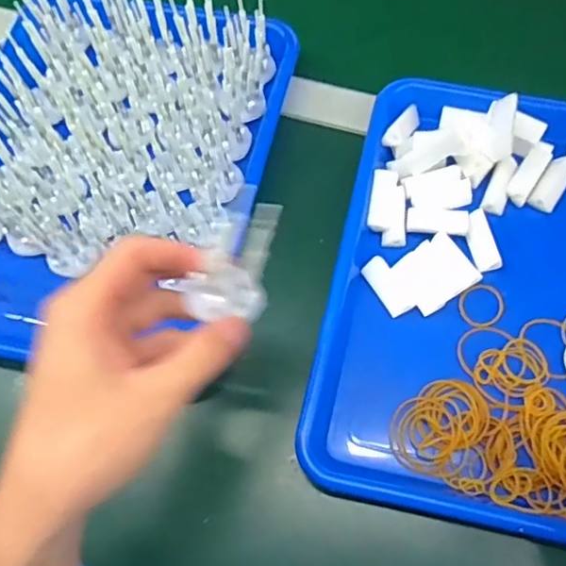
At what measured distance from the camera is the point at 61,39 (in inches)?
20.48

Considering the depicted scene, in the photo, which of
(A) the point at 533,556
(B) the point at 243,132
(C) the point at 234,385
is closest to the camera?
(A) the point at 533,556

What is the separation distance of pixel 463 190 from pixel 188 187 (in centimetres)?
21.5

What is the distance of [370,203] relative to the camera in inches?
17.55

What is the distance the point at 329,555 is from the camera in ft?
1.273

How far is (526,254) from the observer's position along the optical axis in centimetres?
43.9

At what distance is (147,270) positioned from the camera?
295 mm

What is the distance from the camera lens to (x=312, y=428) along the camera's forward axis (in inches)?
14.77

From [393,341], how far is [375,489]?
0.107m

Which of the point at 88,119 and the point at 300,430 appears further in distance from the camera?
the point at 88,119

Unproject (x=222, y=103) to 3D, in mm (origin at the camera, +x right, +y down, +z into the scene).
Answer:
(-47, -145, 491)

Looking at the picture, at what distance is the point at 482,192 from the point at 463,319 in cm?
10.5

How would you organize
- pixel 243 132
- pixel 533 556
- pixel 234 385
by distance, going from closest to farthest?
1. pixel 533 556
2. pixel 234 385
3. pixel 243 132

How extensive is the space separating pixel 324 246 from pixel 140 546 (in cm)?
25.4

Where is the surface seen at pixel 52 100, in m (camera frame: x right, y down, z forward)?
(-0.186, -0.148, 0.503)

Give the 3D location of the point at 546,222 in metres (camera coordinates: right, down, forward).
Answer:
(0.210, -0.047, 0.449)

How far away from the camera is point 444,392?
0.392m

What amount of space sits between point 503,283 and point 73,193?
0.338m

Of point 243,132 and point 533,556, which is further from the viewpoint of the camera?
point 243,132

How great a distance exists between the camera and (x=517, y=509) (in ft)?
1.154

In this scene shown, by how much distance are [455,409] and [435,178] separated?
0.599 feet

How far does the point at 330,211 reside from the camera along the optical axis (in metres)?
0.469

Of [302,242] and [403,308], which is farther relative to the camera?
[302,242]
